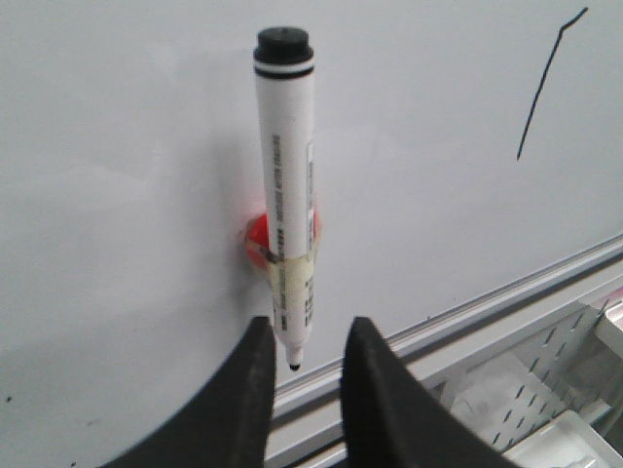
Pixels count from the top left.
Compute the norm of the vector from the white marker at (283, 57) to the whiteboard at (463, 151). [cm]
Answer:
12.0cm
